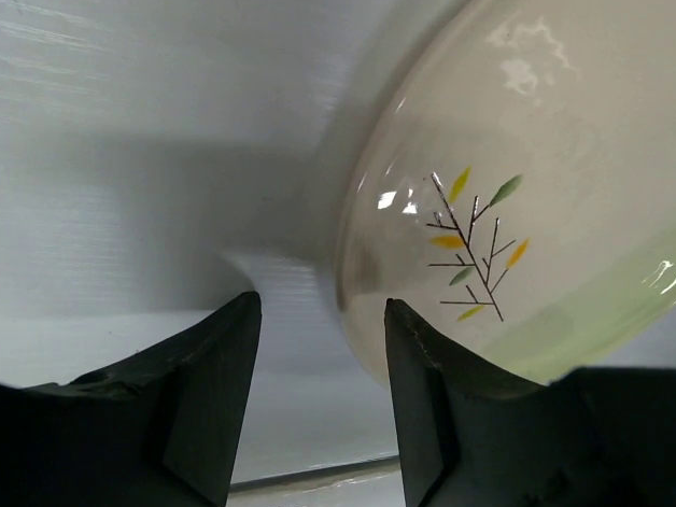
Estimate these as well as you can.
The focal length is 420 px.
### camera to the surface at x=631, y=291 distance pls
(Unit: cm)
21.4 centimeters

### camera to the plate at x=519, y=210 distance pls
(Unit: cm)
15.9 centimeters

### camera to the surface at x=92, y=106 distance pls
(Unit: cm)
10.1 centimeters

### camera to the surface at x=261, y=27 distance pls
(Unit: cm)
10.2 centimeters

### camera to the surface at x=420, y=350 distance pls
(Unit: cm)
9.3 centimeters

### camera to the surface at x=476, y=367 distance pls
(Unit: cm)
8.4 centimeters

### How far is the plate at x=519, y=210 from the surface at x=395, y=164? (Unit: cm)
5.8 centimeters

